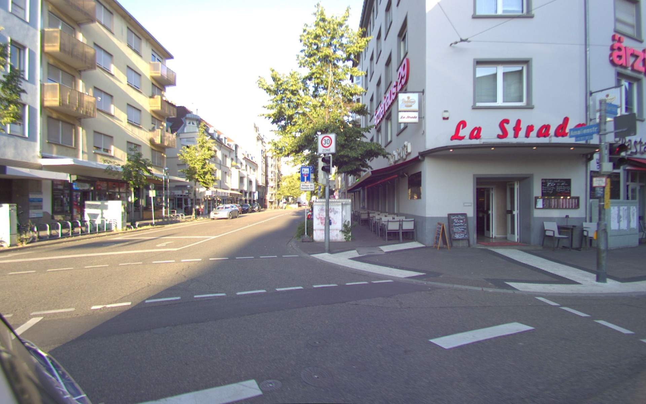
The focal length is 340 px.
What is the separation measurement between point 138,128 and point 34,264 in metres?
23.2

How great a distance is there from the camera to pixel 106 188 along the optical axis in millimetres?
24855

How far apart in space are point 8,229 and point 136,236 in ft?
17.5

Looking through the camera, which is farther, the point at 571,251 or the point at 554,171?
the point at 554,171

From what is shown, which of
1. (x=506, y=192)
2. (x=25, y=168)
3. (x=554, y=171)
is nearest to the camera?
(x=554, y=171)

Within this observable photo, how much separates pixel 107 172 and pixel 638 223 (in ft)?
85.8

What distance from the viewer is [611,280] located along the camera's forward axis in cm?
676

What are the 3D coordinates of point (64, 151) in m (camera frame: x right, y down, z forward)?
(-15.78, -2.98, 20.88)

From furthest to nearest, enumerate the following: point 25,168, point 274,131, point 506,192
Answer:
point 25,168, point 274,131, point 506,192

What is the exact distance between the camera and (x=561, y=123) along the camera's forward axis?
11541mm

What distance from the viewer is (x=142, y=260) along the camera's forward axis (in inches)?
366

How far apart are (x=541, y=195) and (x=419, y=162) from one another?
13.8ft

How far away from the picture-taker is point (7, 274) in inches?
306

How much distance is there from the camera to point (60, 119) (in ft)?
67.7

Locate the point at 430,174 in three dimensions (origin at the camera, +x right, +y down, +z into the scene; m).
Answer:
(3.92, -0.88, 11.64)

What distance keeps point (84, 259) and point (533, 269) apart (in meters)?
12.0

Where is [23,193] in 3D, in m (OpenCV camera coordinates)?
(-16.12, -0.38, 18.34)

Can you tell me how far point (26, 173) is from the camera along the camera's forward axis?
16444 mm

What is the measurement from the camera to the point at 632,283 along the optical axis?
23.0ft

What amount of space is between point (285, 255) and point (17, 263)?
288 inches

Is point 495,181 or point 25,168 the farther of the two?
point 25,168

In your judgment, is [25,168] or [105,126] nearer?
[25,168]

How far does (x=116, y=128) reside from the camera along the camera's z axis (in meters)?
26.2
